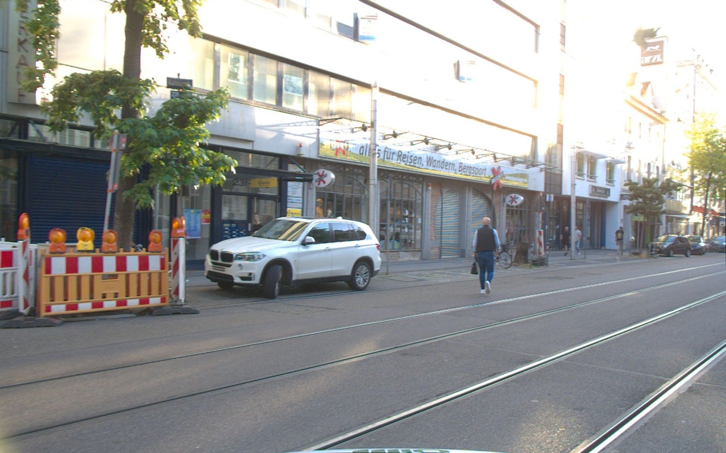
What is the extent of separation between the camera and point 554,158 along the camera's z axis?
3966cm

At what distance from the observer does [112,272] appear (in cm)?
1005

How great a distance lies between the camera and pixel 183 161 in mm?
10905

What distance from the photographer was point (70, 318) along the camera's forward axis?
952cm

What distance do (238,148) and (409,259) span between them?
418 inches

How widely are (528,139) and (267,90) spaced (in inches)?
750

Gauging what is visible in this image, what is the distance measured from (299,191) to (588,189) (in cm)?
2756

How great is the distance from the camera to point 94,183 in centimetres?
1576

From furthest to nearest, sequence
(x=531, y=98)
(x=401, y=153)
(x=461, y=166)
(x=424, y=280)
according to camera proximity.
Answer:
(x=531, y=98), (x=461, y=166), (x=401, y=153), (x=424, y=280)

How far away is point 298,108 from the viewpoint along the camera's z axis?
21654 millimetres

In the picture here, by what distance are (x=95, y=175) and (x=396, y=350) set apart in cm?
1114

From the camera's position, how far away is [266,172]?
69.5 ft

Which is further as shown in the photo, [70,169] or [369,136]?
[369,136]

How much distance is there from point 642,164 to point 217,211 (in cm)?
4435

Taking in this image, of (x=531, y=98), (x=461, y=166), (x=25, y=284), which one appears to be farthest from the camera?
(x=531, y=98)

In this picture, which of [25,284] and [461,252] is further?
[461,252]

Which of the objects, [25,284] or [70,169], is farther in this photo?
[70,169]

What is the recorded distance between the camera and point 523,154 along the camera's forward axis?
35475 millimetres

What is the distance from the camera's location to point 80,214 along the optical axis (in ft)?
50.7

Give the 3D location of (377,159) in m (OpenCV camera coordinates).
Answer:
(0.26, -1.95, 19.68)

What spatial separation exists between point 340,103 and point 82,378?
69.6 feet

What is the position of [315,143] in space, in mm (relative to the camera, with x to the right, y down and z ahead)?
(-1857, -2631, 21289)

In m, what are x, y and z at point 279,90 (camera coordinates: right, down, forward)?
(-2.96, -4.19, 20.23)
